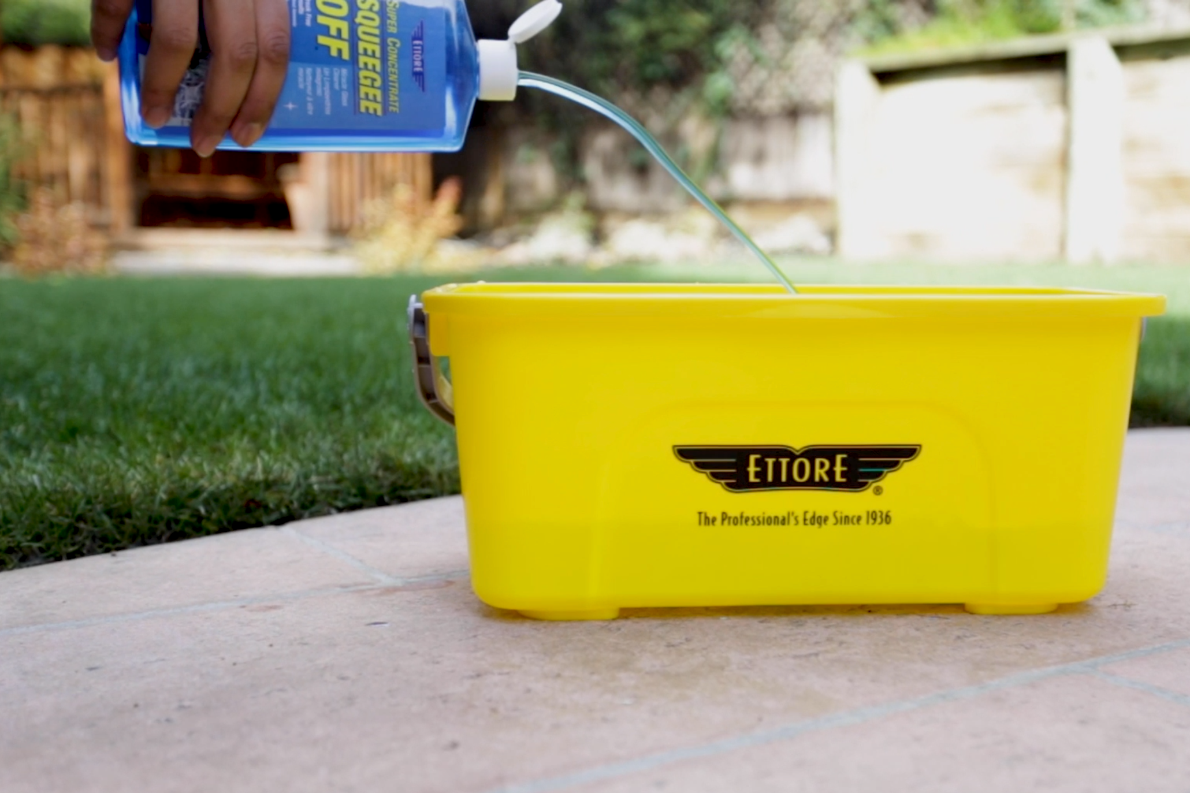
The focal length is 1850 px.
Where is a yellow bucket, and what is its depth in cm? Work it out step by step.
Location: (784, 444)
Endpoints: (458, 438), (1123, 444)
Apparent size = √((1123 − 458)² + (444 − 438)²) = 665 px
True size ≈ 42.3 cm
Depth = focal length × true size / apparent size = 1850 × 42.3 / 665 = 117.7 cm
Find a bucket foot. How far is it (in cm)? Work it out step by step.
Location: (573, 615)
Endpoints: (519, 613), (618, 613)
Apparent size = 618 − 519 = 99 px
True size ≈ 6.5 cm
Depth = focal length × true size / apparent size = 1850 × 6.5 / 99 = 121.5 cm
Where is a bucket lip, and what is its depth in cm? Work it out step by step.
Location: (780, 300)
Endpoints: (424, 300), (1160, 300)
Apparent size = 1160 − 424 = 736 px
True size ≈ 45.4 cm
Depth = focal length × true size / apparent size = 1850 × 45.4 / 736 = 114.1 cm
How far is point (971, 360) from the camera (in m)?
1.171
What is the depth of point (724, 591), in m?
1.206
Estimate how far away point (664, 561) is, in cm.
119.7
